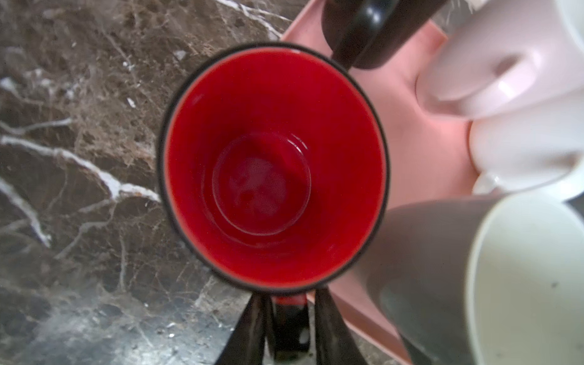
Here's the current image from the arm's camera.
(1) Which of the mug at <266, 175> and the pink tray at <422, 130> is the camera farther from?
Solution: the pink tray
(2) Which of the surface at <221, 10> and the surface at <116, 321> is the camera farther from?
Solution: the surface at <221, 10>
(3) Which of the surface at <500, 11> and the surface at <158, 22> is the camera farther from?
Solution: the surface at <158, 22>
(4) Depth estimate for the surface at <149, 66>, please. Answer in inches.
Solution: Roughly 6.1 inches from the viewpoint.
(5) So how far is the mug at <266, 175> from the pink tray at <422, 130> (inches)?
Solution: It's about 6.5 inches.
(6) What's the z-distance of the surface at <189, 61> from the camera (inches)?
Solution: The depth is 6.4 inches.
